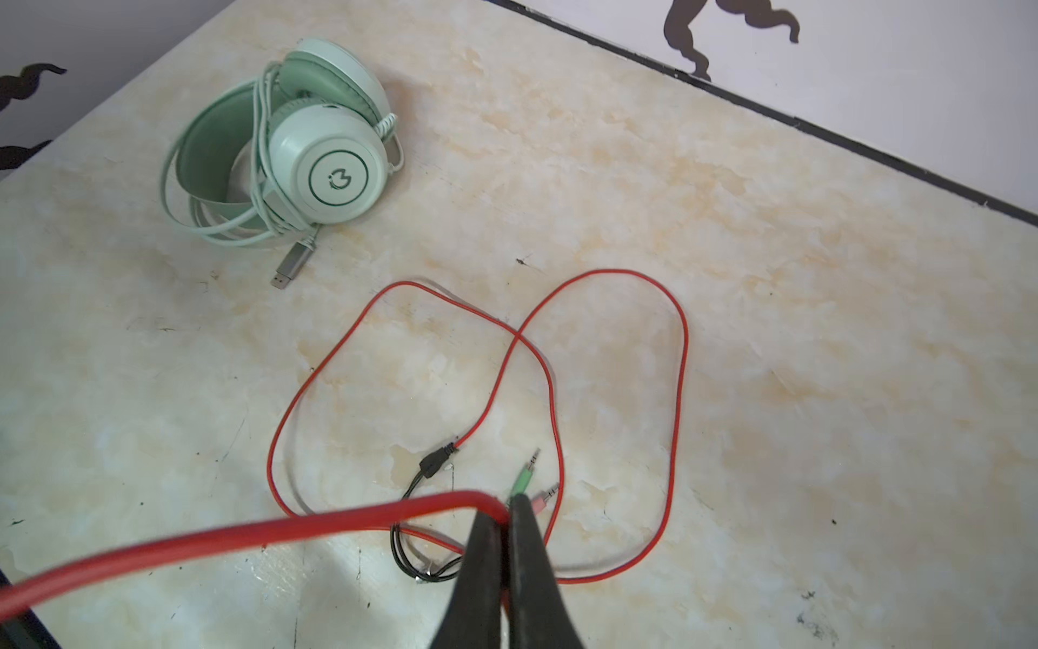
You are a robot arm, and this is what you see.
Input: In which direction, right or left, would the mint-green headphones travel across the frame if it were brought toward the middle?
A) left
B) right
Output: B
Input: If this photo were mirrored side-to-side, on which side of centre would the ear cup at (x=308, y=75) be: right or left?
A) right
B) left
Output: A
